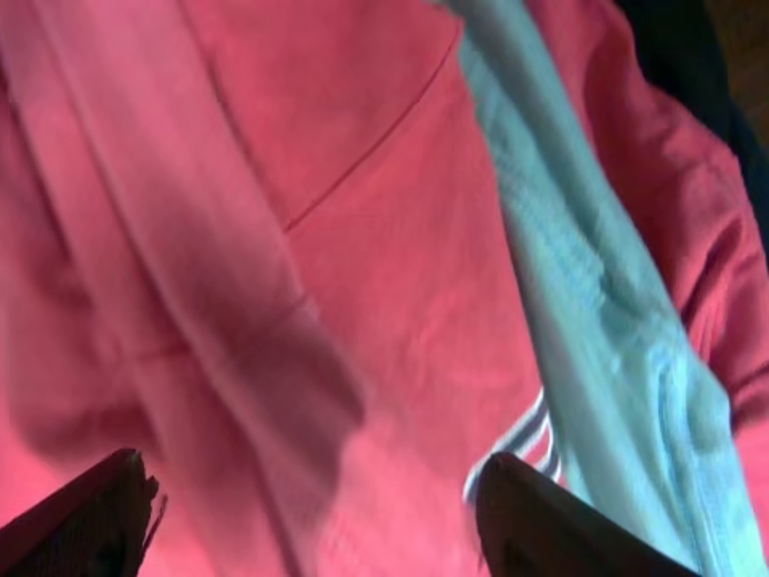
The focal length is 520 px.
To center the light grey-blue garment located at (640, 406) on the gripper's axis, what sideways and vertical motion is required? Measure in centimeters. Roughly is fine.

9 centimeters right; 2 centimeters down

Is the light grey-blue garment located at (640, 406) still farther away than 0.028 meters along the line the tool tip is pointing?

Yep

